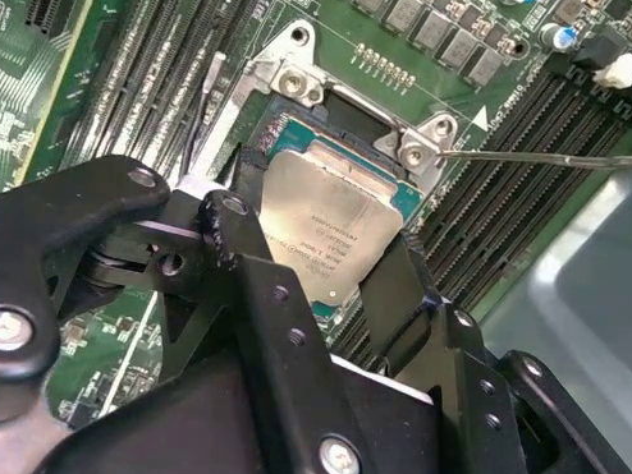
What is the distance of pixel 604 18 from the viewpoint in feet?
0.532

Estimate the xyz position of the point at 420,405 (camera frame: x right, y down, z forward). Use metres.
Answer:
(0.019, 0.031, 0.093)

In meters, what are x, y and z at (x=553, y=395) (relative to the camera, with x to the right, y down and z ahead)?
(0.051, 0.034, 0.111)

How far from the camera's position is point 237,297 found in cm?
8.5

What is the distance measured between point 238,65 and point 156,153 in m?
0.040

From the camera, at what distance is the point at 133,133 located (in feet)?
0.536

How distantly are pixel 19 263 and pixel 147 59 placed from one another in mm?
104

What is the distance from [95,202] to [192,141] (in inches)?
3.19

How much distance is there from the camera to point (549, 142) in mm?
175

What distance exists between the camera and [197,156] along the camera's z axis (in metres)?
0.170

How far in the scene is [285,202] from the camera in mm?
143

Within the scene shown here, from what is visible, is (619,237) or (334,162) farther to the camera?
(619,237)

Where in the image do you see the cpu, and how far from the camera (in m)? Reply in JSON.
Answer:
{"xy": [330, 225], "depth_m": 0.148}

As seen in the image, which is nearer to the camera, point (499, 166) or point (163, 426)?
point (163, 426)

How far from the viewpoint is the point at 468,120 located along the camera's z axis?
17.3 centimetres

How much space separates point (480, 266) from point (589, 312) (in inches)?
1.56

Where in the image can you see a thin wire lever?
[546, 159]

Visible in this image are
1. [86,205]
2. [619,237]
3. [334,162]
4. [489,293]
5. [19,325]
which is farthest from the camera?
[489,293]

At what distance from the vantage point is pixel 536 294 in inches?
7.64
